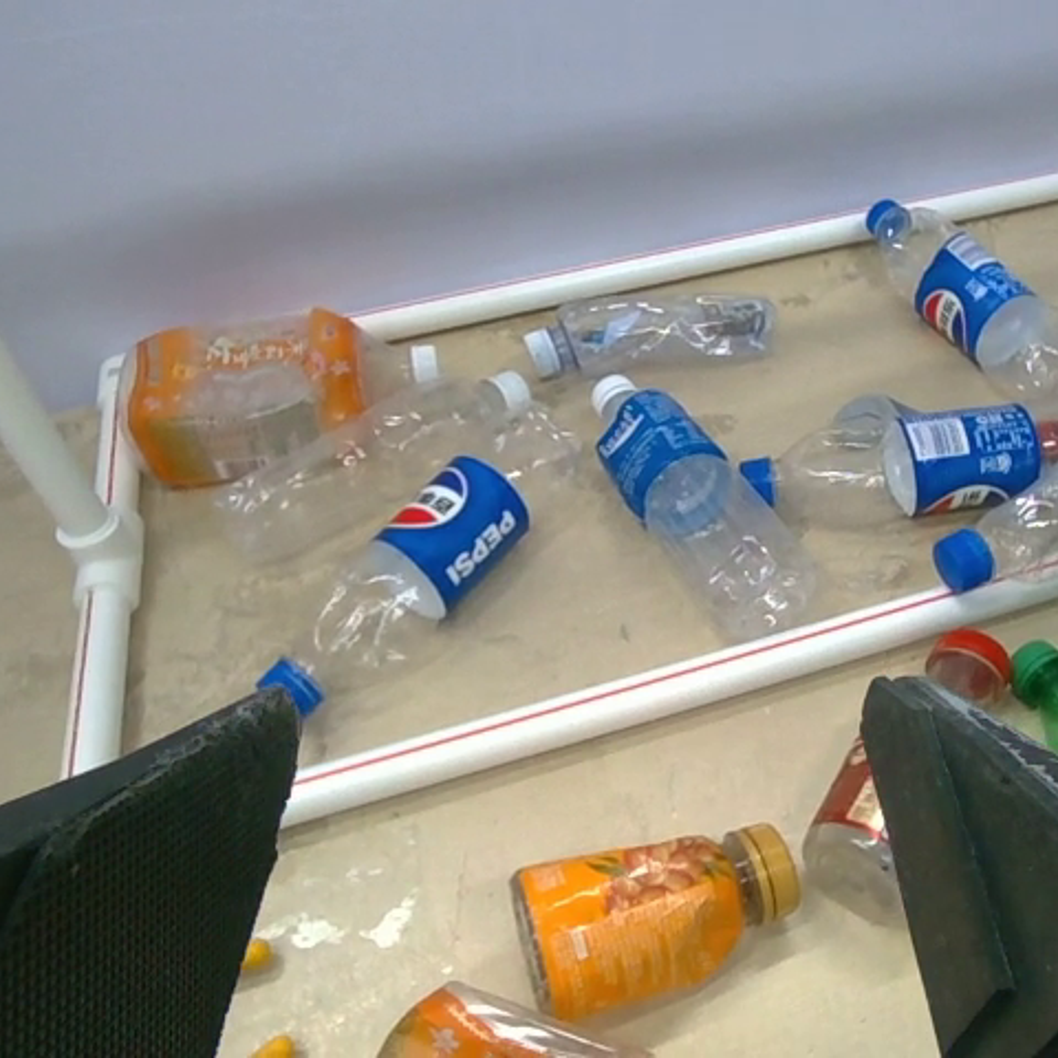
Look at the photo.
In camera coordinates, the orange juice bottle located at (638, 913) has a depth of 37.4 centimeters.
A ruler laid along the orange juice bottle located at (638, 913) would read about 11.7 centimeters.
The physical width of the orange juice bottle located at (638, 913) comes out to 5.9 centimeters.
